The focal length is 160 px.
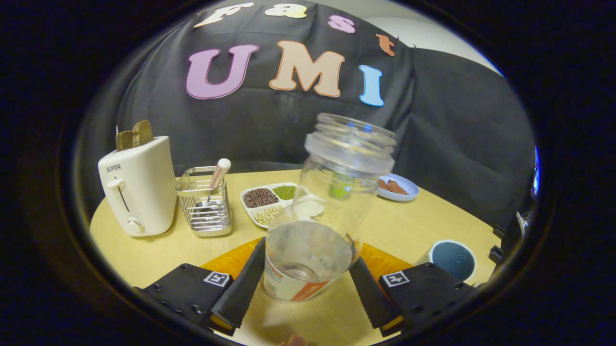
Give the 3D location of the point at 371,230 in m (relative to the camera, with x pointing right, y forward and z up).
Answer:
(0.114, 0.271, -0.113)

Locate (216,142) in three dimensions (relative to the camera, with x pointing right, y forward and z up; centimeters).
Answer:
(-36.7, 51.5, 16.4)

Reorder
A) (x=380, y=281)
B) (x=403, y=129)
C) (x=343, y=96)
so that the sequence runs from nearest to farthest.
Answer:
(x=380, y=281) < (x=343, y=96) < (x=403, y=129)

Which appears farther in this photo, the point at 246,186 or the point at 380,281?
the point at 246,186

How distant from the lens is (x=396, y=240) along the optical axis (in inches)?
9.62

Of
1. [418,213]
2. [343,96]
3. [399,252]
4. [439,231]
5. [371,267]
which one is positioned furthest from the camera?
[343,96]

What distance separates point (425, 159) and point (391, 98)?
502mm

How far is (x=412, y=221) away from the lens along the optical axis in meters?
0.303

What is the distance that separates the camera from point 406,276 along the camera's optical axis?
0.061 meters

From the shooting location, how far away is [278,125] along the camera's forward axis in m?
0.590

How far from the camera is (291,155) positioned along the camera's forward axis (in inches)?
26.58

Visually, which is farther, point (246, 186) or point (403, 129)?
point (403, 129)

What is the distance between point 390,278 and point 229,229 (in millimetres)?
226

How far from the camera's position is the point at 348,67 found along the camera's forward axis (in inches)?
22.46

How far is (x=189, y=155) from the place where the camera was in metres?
0.481

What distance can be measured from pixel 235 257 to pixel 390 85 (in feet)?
3.557

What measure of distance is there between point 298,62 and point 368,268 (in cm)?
74.4

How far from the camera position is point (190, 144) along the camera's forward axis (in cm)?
46.2

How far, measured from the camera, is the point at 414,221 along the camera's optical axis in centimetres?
30.3

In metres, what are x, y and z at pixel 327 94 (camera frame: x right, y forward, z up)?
(0.068, 0.600, 0.432)

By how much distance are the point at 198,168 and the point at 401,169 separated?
115.1cm

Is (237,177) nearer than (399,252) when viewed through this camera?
No

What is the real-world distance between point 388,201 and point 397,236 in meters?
0.153
